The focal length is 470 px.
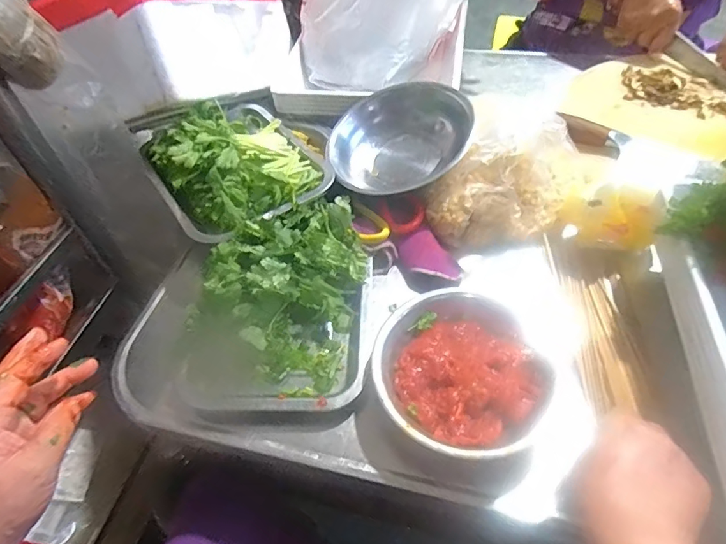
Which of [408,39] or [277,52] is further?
[277,52]

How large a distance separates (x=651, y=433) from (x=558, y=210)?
0.297 metres

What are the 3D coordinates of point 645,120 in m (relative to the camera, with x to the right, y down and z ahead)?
(0.400, -0.215, 0.671)

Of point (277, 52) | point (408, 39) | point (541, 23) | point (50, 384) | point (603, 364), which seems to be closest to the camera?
point (50, 384)

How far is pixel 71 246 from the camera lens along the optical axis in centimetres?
60.3

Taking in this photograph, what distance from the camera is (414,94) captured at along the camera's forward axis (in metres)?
0.600

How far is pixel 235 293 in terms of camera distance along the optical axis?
467mm

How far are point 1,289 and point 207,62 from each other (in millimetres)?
387

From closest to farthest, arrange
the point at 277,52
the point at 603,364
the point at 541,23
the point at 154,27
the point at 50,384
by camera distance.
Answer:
the point at 50,384
the point at 603,364
the point at 154,27
the point at 277,52
the point at 541,23

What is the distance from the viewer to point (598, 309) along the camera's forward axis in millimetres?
488

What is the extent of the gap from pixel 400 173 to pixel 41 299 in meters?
0.467

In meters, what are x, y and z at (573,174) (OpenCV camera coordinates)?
(0.261, -0.121, 0.587)

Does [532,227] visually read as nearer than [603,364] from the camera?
No

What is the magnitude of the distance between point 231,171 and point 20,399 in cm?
30.9

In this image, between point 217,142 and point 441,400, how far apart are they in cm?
38.1

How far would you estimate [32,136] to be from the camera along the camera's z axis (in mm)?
526

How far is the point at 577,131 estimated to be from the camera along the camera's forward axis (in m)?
0.614

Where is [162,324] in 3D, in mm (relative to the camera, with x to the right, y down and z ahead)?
(-223, 59, 527)

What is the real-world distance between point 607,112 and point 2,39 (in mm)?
723

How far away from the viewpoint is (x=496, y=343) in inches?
18.05

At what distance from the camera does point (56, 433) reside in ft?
1.098

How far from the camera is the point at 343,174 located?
0.615 meters

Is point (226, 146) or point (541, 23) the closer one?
point (226, 146)
